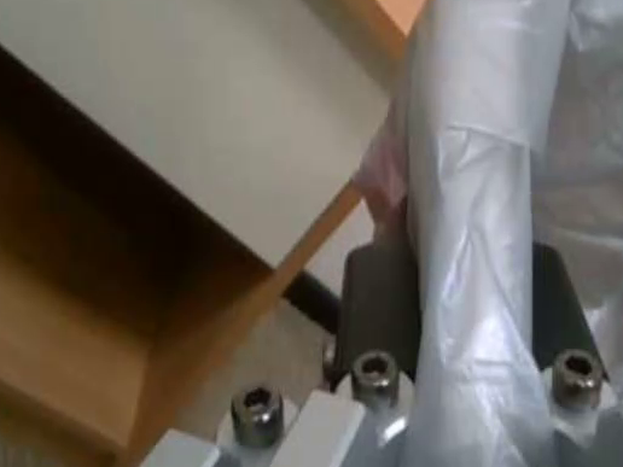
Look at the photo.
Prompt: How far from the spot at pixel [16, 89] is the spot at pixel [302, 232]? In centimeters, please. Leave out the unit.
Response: 39.3

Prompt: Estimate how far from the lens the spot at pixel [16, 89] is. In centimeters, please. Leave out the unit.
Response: 63.8

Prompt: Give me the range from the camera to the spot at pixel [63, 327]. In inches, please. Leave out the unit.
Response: 21.7

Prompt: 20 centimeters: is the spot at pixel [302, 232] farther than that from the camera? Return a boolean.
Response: true

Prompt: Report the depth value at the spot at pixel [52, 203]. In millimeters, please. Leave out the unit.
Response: 606

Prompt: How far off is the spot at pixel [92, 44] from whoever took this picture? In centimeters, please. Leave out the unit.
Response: 33.7

